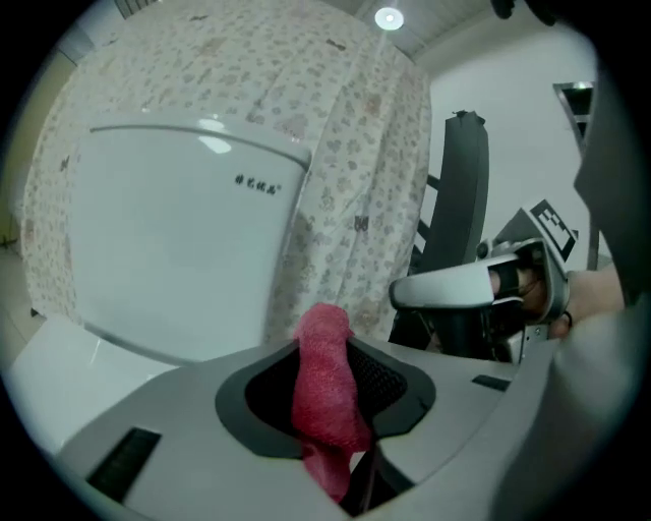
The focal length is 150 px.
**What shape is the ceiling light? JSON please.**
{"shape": "round"}

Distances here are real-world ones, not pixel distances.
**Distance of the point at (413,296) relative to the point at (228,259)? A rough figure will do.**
18 cm

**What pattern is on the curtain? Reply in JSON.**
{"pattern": "small scattered paw-like prints on a pale background"}

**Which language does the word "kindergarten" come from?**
German

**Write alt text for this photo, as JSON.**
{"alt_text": "Fisheye view of a gripper holding a red cloth in a bathroom, beside a white toilet and a patterned curtain"}

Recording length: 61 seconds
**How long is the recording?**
61 seconds

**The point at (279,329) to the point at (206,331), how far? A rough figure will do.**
29 cm

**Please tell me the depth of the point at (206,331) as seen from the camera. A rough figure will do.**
15 cm

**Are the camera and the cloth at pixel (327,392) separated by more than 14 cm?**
nope

